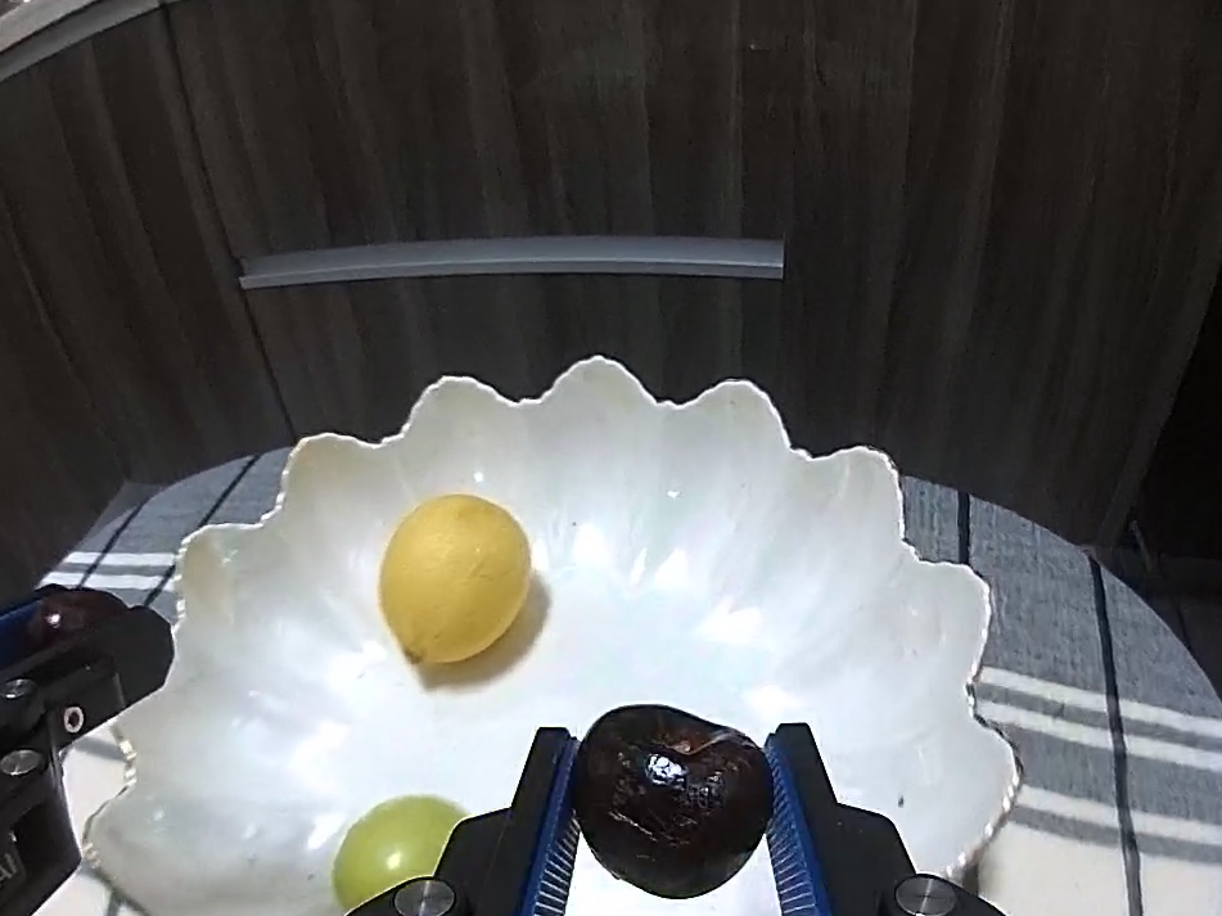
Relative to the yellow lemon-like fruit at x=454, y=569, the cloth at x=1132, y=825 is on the right in the image.
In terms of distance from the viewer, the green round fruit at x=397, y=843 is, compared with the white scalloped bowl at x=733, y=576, closer.
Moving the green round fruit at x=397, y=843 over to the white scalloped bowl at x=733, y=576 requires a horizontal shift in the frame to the right.
